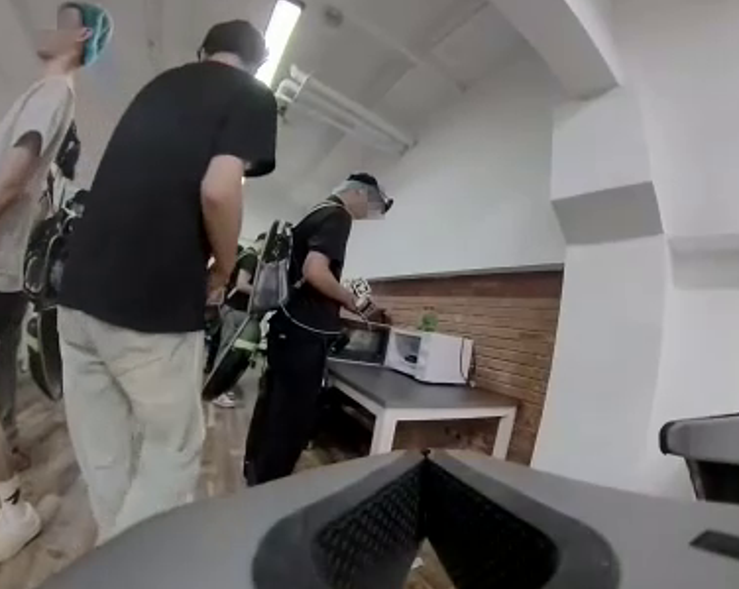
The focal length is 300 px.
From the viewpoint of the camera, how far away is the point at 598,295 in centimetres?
94.0

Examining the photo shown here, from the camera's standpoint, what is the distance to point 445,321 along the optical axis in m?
2.014

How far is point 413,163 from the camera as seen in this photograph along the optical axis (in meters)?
2.703

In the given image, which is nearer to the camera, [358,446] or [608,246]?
[608,246]

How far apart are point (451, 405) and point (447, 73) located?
8.556 ft

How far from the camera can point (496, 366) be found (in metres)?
1.536

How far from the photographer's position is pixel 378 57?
2.300 meters

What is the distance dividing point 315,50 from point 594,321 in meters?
3.145

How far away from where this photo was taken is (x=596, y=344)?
90.6 cm

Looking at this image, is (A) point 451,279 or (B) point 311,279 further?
(A) point 451,279

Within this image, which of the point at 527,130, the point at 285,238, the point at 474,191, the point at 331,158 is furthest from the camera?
the point at 331,158

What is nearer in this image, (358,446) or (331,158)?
(358,446)

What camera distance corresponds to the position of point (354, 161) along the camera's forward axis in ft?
13.091

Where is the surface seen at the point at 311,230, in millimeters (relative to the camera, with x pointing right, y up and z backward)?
(-256, 278, -1291)

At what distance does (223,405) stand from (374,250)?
209.5 centimetres

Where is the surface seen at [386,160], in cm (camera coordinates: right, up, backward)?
(16.3, 157.9, -330.1)

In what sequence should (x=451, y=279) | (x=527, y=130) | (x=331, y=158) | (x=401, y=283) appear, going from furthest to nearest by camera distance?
(x=331, y=158) → (x=401, y=283) → (x=451, y=279) → (x=527, y=130)

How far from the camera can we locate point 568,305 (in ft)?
3.437

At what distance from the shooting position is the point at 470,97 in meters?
2.175

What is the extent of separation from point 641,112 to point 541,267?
0.843 metres

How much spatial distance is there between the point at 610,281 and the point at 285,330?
1346mm

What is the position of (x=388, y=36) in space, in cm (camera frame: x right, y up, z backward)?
(6.8, 199.9, -187.0)

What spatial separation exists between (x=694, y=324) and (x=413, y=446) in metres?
1.819
